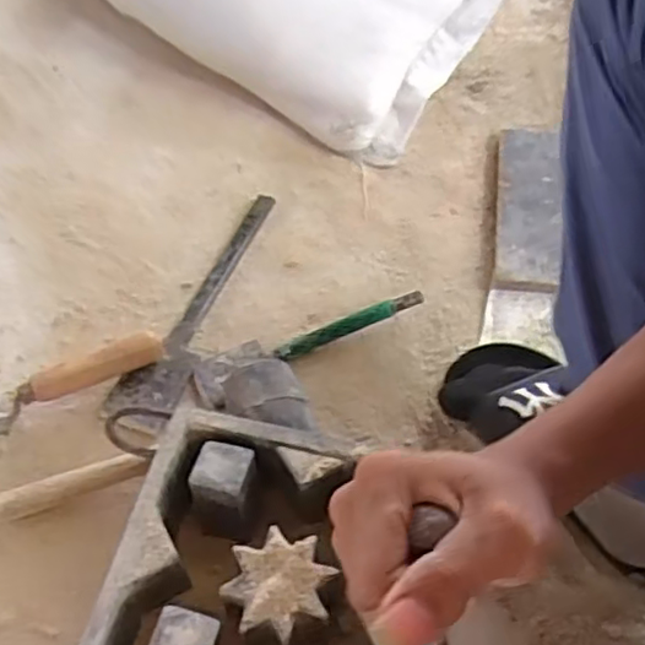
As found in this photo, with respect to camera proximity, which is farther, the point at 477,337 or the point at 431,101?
the point at 431,101

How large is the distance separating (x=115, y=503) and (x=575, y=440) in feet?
1.562

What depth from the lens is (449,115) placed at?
103.7cm

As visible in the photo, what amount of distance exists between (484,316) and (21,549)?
0.505 meters

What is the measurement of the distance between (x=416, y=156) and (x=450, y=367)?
1.069 feet

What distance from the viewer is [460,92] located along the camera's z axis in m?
1.063

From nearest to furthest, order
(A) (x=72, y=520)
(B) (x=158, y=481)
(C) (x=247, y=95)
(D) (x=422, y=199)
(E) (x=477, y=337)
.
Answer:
(B) (x=158, y=481) → (A) (x=72, y=520) → (E) (x=477, y=337) → (D) (x=422, y=199) → (C) (x=247, y=95)

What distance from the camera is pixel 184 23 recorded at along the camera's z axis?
1.039 m

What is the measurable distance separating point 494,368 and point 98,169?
0.537 m

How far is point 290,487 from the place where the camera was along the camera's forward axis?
0.633 m

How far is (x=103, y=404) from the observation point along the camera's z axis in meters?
0.754

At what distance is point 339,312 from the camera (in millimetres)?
825

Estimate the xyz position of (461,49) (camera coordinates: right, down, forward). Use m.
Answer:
(0.188, -0.365, 1.058)

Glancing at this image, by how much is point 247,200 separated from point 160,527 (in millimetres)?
484

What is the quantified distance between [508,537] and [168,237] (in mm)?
684

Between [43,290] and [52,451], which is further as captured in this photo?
[43,290]

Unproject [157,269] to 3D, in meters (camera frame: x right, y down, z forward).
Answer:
(-0.180, -0.057, 0.862)

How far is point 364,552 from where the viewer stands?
0.285 metres

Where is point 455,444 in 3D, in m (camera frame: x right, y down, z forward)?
(0.129, 0.118, 0.744)

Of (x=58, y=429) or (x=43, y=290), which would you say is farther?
(x=43, y=290)

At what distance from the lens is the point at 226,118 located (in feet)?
3.311

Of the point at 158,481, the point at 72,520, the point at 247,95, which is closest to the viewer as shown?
the point at 158,481

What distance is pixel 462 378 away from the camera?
2.471ft
